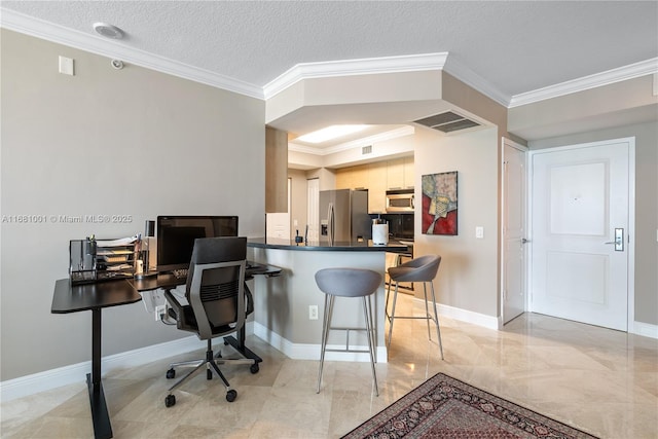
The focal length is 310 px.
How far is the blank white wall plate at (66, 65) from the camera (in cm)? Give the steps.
Edge pixels: (66, 56), (66, 75)
Physical size ~ 13.8 cm
Size in the image = 75 - 56 = 19 px
Depth = focal length * physical size / size in the image = 310 * 13.8 / 19 = 225.2 cm
